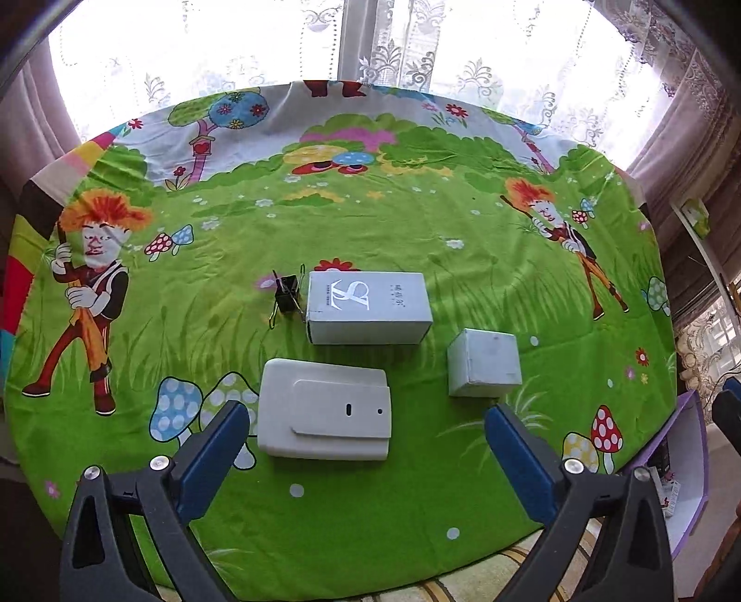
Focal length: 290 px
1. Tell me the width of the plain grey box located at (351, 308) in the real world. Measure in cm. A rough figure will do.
5 cm.
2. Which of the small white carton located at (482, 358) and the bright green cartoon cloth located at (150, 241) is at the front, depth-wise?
The small white carton.
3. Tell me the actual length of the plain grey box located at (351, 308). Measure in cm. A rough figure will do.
8 cm.
